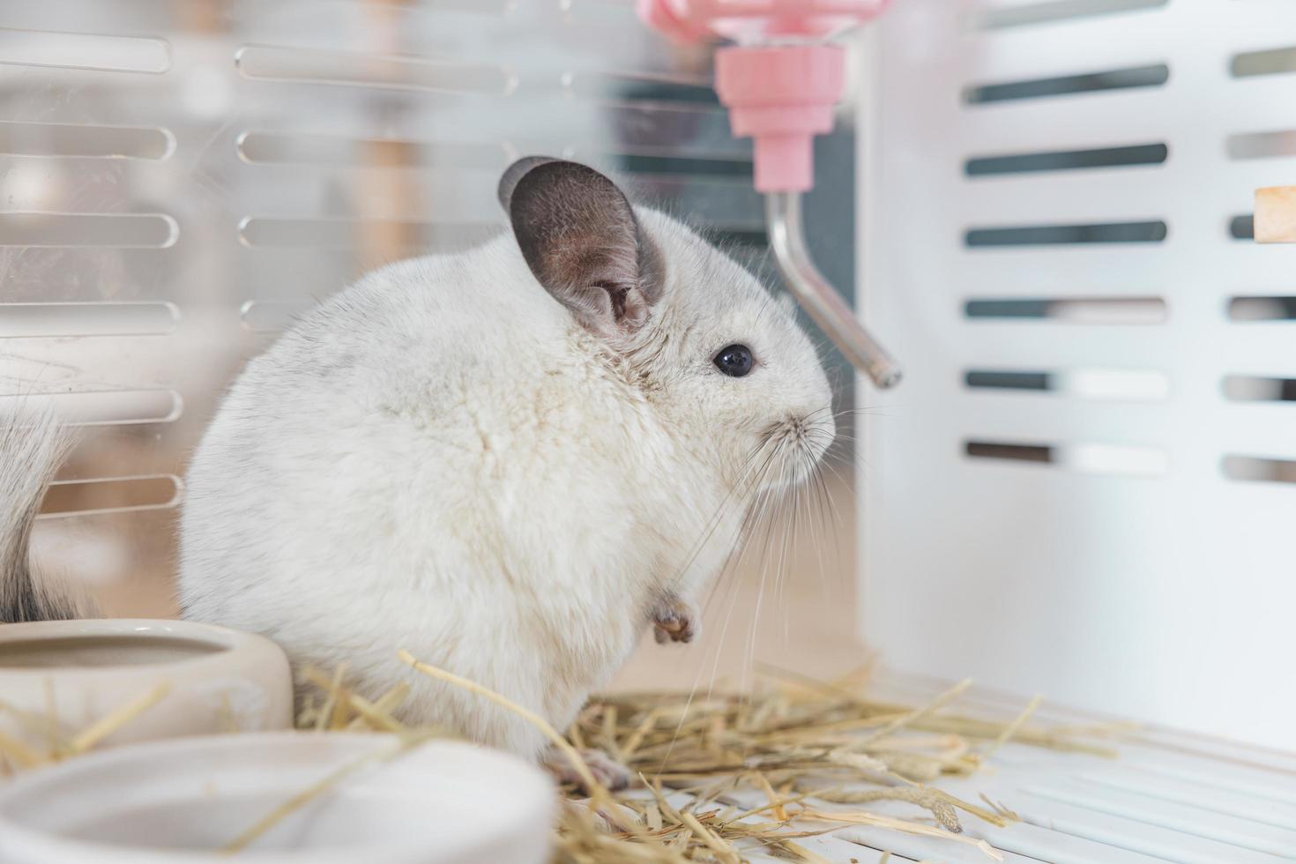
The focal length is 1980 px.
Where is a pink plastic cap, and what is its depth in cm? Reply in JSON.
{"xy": [782, 107], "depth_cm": 60.5}
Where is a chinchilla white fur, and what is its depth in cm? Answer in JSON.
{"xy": [501, 466], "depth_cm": 48.4}
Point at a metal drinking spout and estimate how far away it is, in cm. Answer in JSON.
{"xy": [822, 290], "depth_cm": 61.9}
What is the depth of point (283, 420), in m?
0.490
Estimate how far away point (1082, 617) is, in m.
0.626
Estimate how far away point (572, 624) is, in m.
0.494
